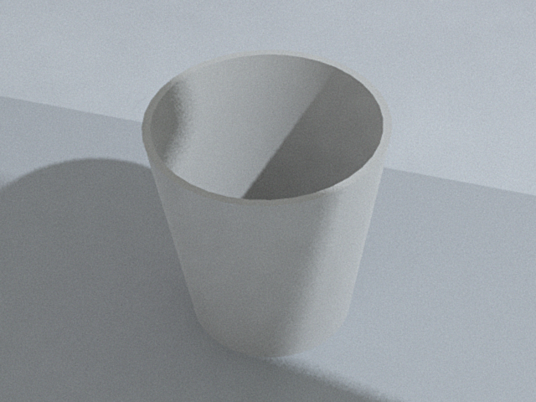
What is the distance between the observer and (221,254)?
1.502 feet

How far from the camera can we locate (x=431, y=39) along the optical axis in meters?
0.652

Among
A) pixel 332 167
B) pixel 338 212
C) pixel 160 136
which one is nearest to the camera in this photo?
pixel 338 212

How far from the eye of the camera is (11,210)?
22.27 inches

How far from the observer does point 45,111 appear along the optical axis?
2.021ft

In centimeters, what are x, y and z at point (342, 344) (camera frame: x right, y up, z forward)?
(2.8, -5.4, 50.5)

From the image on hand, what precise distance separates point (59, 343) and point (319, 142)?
125 mm

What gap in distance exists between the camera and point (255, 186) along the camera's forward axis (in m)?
0.526

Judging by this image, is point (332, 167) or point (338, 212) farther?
point (332, 167)

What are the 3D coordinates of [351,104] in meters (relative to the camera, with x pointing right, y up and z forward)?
(0.030, 0.035, 0.489)

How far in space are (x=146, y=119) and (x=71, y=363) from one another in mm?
100

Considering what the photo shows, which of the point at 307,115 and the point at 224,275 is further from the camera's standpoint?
the point at 307,115

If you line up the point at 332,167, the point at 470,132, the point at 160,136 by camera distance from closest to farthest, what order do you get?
the point at 160,136
the point at 332,167
the point at 470,132

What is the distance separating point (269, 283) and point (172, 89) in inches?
3.12

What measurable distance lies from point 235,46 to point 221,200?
0.230m

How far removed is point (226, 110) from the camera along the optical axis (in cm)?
50.4

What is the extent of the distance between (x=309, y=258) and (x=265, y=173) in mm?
73

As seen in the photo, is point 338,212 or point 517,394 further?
point 517,394

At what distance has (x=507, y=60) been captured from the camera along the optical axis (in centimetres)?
63.8

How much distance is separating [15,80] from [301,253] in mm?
235

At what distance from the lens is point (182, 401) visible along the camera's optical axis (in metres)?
0.486

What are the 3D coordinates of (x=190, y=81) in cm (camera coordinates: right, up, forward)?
(-2.8, 4.4, 48.9)

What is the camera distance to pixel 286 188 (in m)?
0.526
